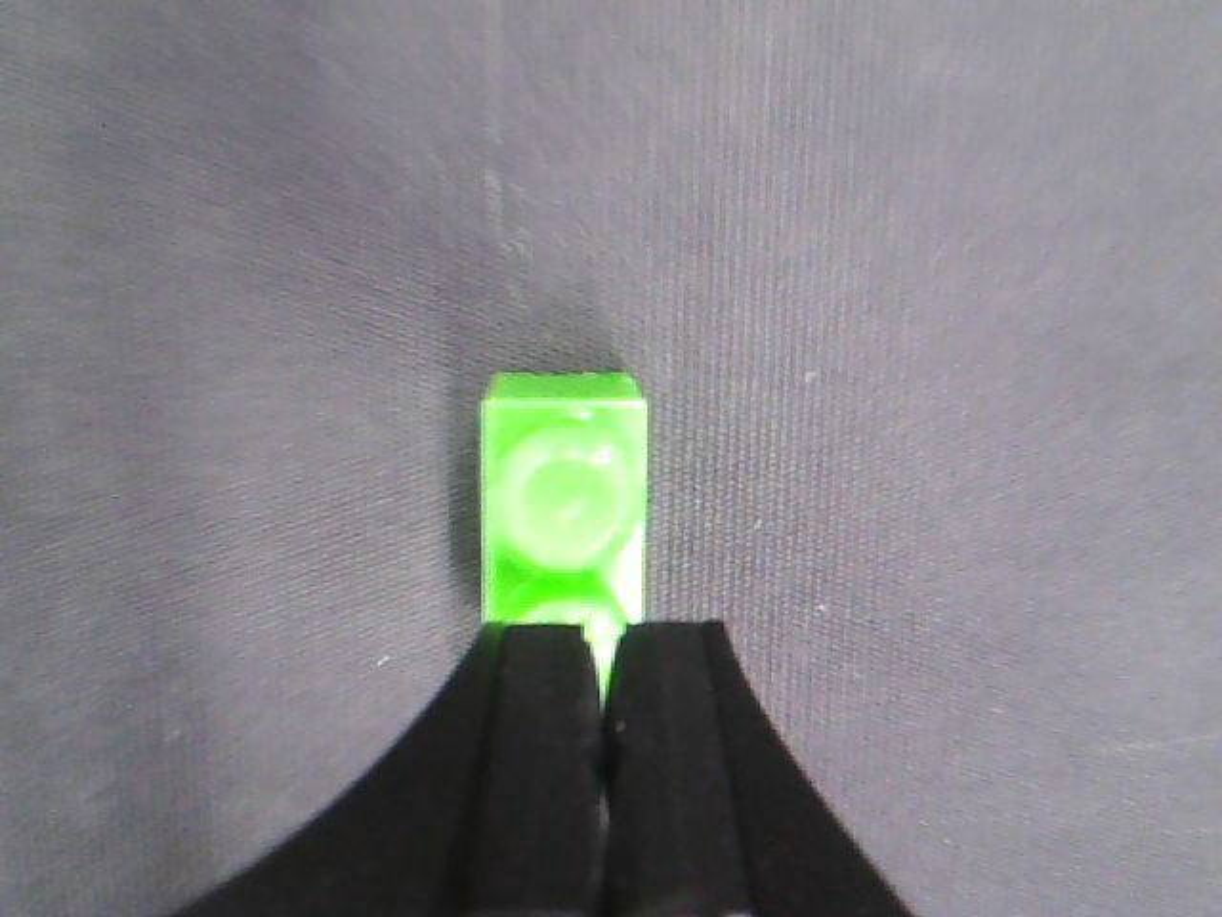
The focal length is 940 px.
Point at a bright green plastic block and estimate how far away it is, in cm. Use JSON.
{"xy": [562, 444], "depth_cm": 15.9}
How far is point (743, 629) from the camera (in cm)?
21.4
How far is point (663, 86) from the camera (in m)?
0.190
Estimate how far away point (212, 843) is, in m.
0.223
